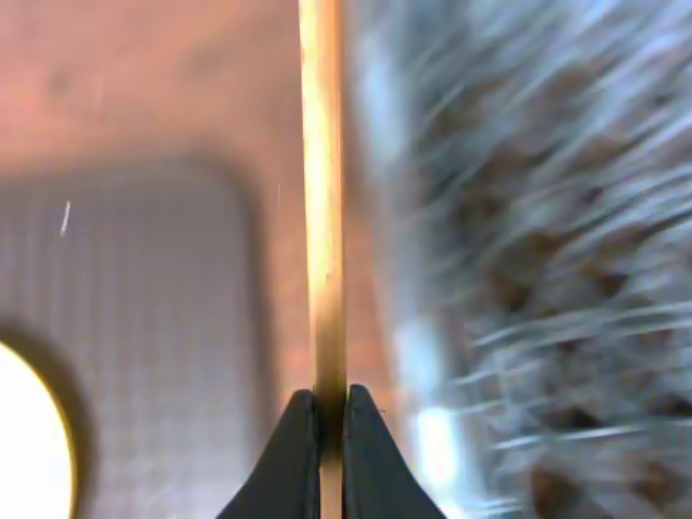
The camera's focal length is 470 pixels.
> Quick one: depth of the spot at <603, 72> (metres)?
0.297 metres.
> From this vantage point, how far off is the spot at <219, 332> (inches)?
11.2 inches.
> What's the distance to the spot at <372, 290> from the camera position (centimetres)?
28.8 centimetres.
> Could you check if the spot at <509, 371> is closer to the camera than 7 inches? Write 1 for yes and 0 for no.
0
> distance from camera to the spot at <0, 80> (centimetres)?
33.2 centimetres.
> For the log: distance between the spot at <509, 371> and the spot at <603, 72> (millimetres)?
194 millimetres.
